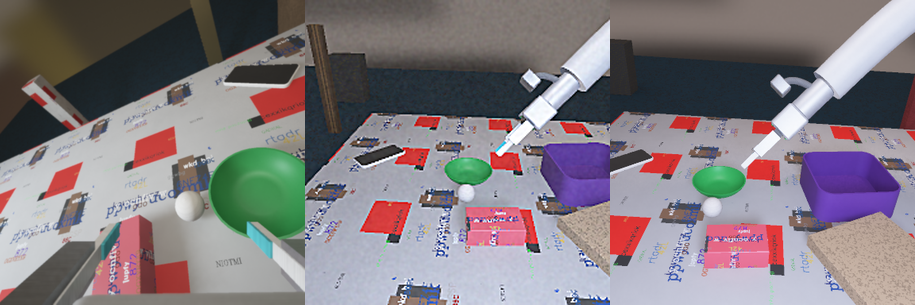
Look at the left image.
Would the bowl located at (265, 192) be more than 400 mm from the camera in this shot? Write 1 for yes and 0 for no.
0
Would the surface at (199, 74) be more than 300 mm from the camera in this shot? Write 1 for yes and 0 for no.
1
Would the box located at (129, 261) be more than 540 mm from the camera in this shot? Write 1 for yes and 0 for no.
0
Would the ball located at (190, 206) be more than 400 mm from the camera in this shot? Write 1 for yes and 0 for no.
0
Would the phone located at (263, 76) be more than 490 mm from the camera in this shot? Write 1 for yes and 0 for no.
0
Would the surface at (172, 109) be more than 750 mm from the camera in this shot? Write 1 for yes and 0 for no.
0
